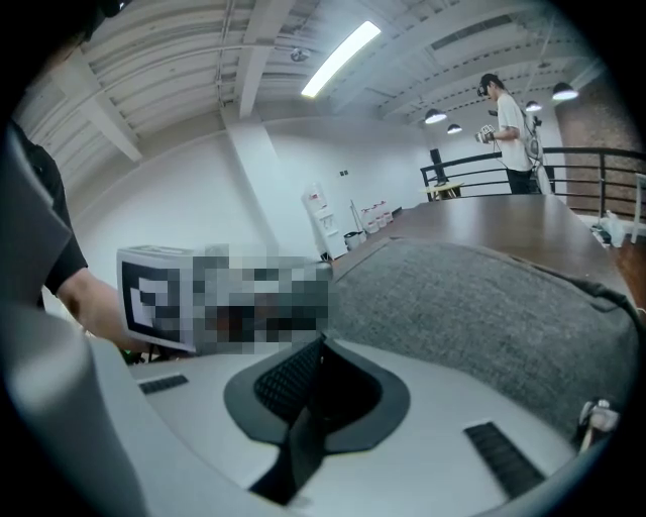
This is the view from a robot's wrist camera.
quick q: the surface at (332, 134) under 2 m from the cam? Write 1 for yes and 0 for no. 0
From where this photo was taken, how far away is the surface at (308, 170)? 2.54 m
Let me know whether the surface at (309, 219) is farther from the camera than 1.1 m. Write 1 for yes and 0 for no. 1
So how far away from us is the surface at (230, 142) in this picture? 1.83 m
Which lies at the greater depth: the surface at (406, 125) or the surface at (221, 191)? the surface at (406, 125)
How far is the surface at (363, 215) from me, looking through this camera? 3.09 m
